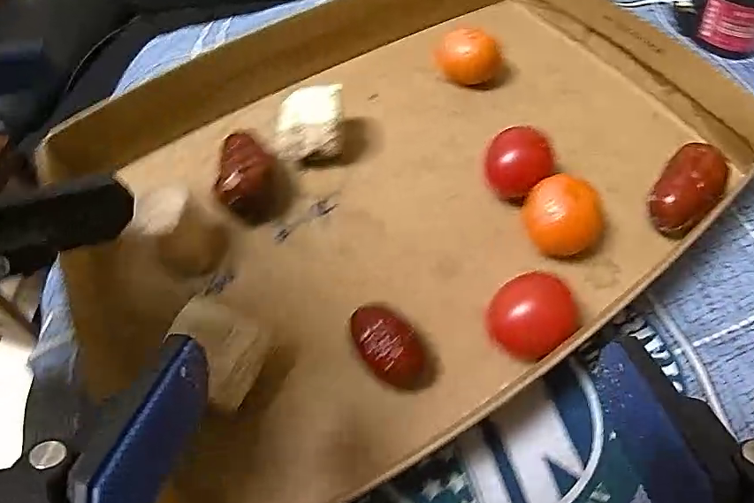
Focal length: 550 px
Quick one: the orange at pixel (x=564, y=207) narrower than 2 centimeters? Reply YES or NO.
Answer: NO
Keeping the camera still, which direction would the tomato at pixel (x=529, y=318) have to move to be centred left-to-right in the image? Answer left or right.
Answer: left
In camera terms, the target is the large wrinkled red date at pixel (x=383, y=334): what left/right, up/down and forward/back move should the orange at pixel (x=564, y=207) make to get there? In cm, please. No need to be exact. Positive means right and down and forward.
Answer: [-7, 4, -2]
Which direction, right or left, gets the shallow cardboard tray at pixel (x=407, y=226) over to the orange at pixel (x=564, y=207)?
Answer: right
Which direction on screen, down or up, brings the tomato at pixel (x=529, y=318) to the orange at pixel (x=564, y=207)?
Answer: up
